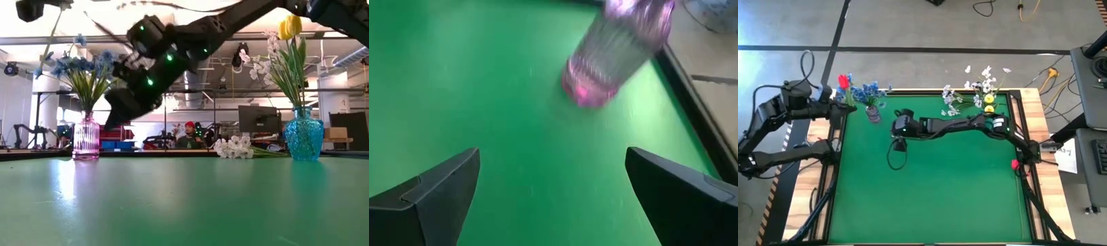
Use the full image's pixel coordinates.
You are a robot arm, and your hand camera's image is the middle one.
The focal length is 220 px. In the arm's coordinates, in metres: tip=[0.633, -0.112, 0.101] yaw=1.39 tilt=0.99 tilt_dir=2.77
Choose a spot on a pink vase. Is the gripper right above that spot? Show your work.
Pink vase: pixel (613, 55)
Spot straight below the gripper: (518, 204)
Gap right in the image ≈ 0.062 m
Gap up in the image ≈ 0.112 m
Image right, in the arm's axes = (cos(yaw), sin(yaw)) = (cos(1.39), sin(1.39)) = (0.180, 0.984)
Image up, in the arm's axes = (-sin(yaw), cos(yaw)) = (-0.984, 0.180)
Move = gap right × image right + gap up × image up = 0.062 × (0.180, 0.984) + 0.112 × (-0.984, 0.180) = (-0.099, 0.081) m
New position = tip + move = (0.633, -0.112) + (-0.099, 0.081) = (0.534, -0.031) m
Distance to move = √((-0.099)² + 0.081²) = 0.128 m
Lined up (within 0.02 m)? 0.128 ≥ 0.02, so no
